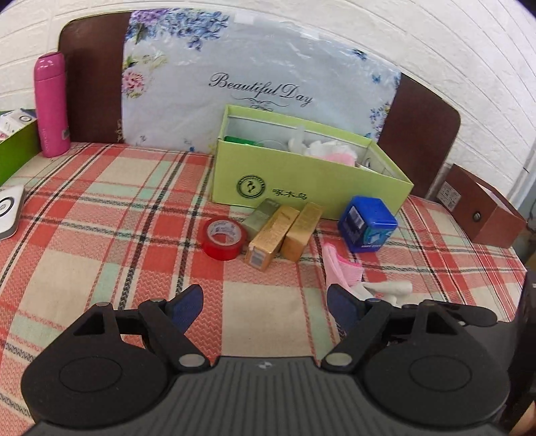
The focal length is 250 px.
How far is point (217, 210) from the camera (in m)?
0.30
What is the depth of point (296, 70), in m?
0.34
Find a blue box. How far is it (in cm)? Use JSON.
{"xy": [367, 222], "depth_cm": 27.6}
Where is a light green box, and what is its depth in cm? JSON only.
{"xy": [311, 182], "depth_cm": 29.8}
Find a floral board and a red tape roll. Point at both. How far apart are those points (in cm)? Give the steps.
Floral board: pixel (261, 77), depth ≈ 34.5 cm
Red tape roll: pixel (222, 237), depth ≈ 25.7 cm
Offset in the image plane ≈ 25.2 cm
Depth offset = 34.5 − 25.7 = 8.8 cm
Distance = √(offset in the image plane² + depth offset²) = √(25.2² + 8.8²) = 26.7 cm
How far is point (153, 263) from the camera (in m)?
0.23
